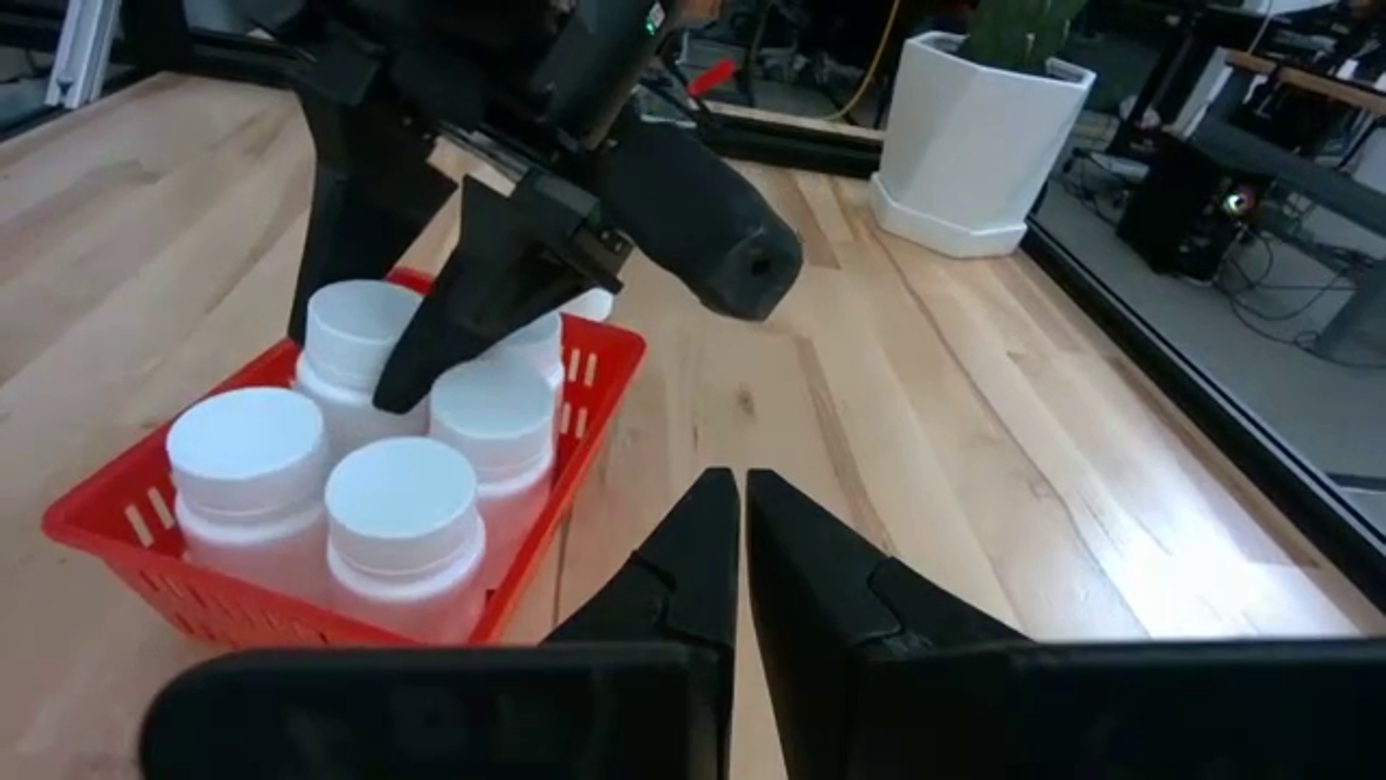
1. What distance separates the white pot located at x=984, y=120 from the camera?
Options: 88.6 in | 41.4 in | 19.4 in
19.4 in
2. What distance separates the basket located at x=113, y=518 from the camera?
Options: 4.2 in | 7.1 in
7.1 in
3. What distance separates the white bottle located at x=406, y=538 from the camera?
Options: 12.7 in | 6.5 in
6.5 in
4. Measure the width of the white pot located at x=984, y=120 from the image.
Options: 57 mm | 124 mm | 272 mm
124 mm
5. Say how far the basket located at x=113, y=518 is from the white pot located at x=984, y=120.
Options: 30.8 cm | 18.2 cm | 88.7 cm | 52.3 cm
52.3 cm
